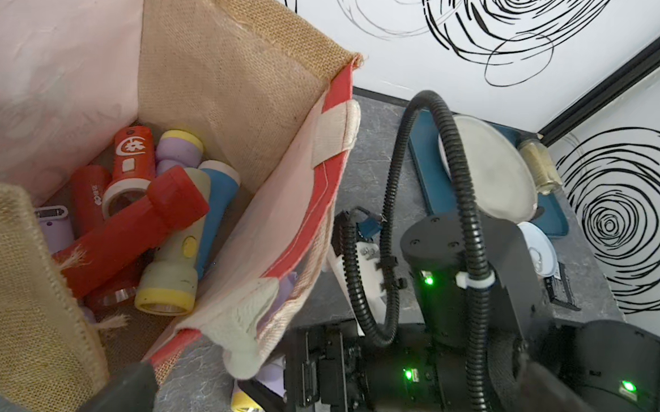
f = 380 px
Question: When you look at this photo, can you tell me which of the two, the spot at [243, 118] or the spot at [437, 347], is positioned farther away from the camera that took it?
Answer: the spot at [243, 118]

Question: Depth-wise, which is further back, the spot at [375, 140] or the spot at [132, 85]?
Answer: the spot at [375, 140]

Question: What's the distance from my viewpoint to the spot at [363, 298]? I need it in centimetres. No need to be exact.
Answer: 26 cm

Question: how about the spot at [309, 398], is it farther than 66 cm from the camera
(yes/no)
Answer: no

